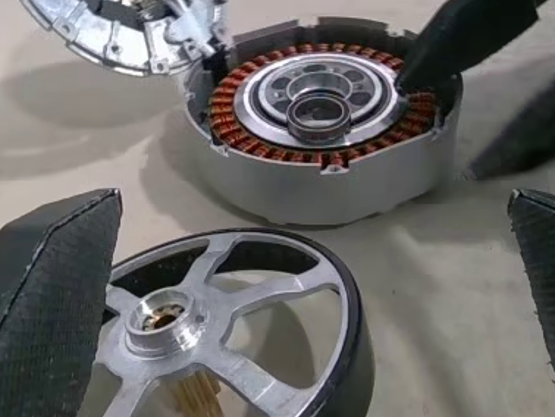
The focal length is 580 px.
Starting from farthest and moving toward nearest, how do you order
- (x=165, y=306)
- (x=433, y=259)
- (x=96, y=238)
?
1. (x=433, y=259)
2. (x=165, y=306)
3. (x=96, y=238)

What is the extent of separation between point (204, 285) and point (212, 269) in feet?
0.034

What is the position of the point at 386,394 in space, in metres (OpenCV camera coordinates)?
(0.026, 0.044, 0.142)

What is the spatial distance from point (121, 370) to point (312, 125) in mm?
97

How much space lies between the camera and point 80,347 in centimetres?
8.7

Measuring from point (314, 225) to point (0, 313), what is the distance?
0.425 ft

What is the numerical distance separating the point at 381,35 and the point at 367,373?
0.143 m

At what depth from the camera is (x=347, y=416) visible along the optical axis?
110 millimetres

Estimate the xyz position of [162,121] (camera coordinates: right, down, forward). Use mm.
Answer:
(-48, -36, 236)

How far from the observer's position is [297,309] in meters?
0.161

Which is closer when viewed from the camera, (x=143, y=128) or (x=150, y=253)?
(x=150, y=253)

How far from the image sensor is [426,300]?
161 millimetres

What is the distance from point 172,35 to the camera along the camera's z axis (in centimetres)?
19.8

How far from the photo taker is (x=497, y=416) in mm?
137

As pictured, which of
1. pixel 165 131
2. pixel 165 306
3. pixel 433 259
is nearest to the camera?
pixel 165 306

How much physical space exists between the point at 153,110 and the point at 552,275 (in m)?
0.184

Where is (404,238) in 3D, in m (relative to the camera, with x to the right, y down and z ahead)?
(0.039, 0.009, 0.180)

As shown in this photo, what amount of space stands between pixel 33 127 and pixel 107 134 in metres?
0.034

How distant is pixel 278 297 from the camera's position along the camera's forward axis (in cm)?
13.0

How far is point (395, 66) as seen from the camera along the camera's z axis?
209 millimetres

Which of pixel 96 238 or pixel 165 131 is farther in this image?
pixel 165 131

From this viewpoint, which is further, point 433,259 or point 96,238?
point 433,259

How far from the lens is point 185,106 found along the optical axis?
0.188 meters
